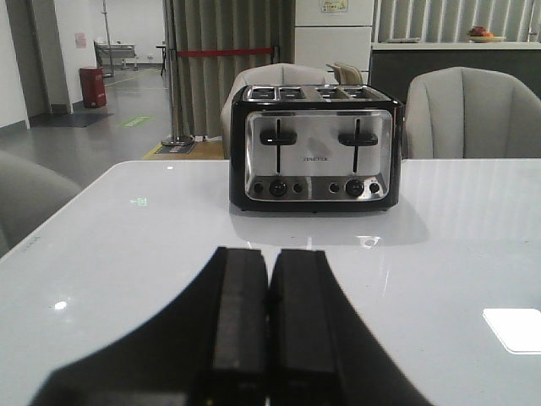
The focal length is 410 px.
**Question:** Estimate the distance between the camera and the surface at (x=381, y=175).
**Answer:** From where the picture was taken, the surface at (x=381, y=175) is about 63.0 cm away.

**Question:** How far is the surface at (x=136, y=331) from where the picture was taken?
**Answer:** The z-distance from the camera to the surface at (x=136, y=331) is 7.6 cm.

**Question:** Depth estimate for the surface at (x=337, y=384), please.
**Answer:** The distance between the lens and the surface at (x=337, y=384) is 6.9 cm.

